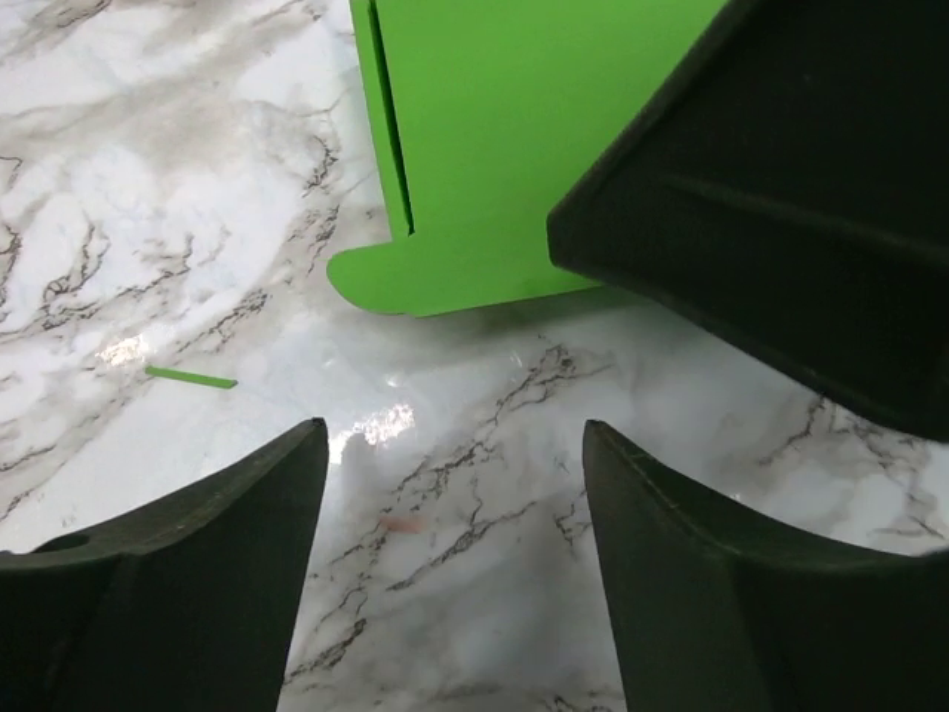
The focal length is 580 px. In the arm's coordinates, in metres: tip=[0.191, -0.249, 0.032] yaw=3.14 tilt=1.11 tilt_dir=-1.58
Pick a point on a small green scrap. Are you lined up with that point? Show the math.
Small green scrap: pixel (156, 371)
Where the gripper would land if it went straight down: (456, 444)
Offset right in the picture: about -0.090 m
Offset up in the picture: about 0.023 m
Picture right, in the arm's axes = (cos(yaw), sin(yaw)) = (cos(3.14), sin(3.14)) = (-1.000, 0.002)
Picture up, in the arm's axes = (-sin(yaw), cos(yaw)) = (-0.002, -1.000)
Move = offset right * picture right + offset up * picture up = -0.090 * (-1.000, 0.002) + 0.023 * (-0.002, -1.000) = (0.090, -0.023) m
Goal = tip + move = (0.191, -0.249) + (0.090, -0.023) = (0.281, -0.272) m
Length of the move = sqrt(0.090^2 + (-0.023)^2) = 0.093 m
Lined up (within 0.02 m)? 0.093 >= 0.02, so no
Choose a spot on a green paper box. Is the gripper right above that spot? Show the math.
Green paper box: pixel (496, 97)
Where the gripper would land if it went straight down: (456, 444)
Offset right in the picture: about 0.012 m
Offset up in the picture: about 0.095 m
Picture right, in the arm's axes = (cos(yaw), sin(yaw)) = (cos(3.14), sin(3.14)) = (-1.000, 0.002)
Picture up, in the arm's axes = (-sin(yaw), cos(yaw)) = (-0.002, -1.000)
Move = offset right * picture right + offset up * picture up = 0.012 * (-1.000, 0.002) + 0.095 * (-0.002, -1.000) = (-0.012, -0.095) m
Goal = tip + move = (0.191, -0.249) + (-0.012, -0.095) = (0.179, -0.344) m
Length of the move = sqrt((-0.012)^2 + (-0.095)^2) = 0.096 m
Lined up (within 0.02 m)? 0.096 >= 0.02, so no
